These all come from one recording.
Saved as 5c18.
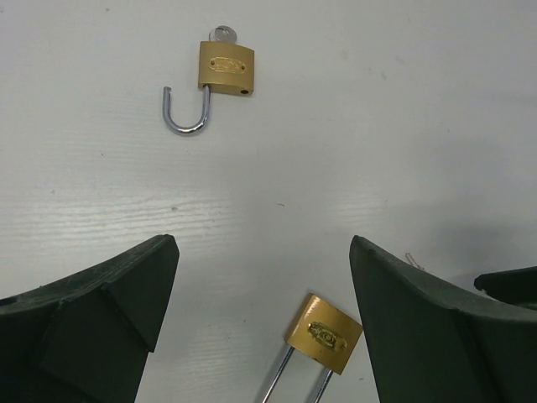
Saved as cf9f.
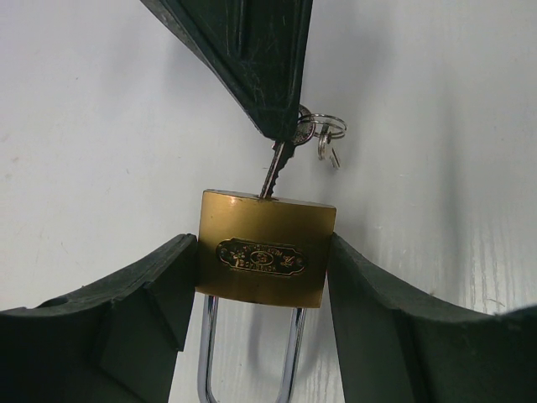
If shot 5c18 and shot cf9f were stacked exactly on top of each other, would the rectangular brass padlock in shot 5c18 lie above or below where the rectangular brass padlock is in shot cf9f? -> above
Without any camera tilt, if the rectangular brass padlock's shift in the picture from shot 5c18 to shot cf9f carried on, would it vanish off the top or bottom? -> bottom
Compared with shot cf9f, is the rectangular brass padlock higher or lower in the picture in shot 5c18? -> higher
